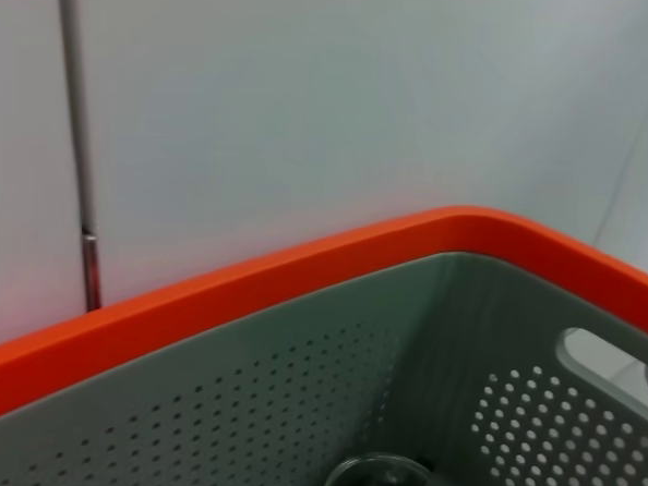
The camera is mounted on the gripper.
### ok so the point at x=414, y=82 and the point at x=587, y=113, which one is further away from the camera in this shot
the point at x=587, y=113

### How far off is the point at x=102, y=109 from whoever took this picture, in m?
about 0.219 m

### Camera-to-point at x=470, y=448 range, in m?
about 0.408 m

